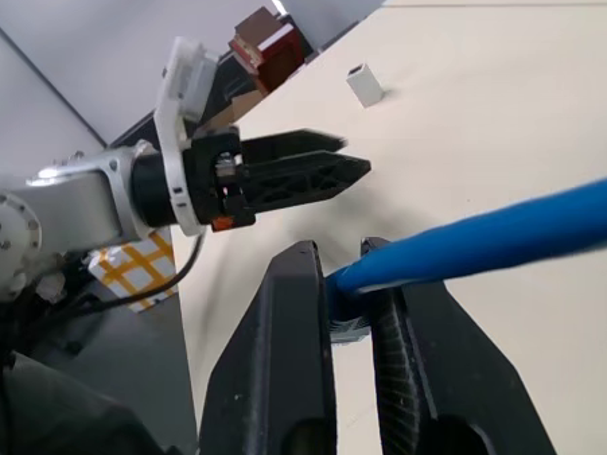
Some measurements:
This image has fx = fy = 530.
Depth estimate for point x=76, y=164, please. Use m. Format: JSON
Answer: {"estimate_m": 0.308}
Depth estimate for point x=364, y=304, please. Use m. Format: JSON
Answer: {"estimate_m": 0.085}
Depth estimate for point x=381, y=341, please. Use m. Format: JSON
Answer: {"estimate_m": 0.079}
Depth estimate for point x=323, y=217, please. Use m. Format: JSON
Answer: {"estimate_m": 0.380}
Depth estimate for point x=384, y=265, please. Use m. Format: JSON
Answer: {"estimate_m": 0.070}
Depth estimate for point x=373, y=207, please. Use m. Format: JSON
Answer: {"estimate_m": 0.348}
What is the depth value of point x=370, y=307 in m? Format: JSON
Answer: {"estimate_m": 0.085}
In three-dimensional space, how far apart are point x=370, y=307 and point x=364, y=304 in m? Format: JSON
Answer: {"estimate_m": 0.001}
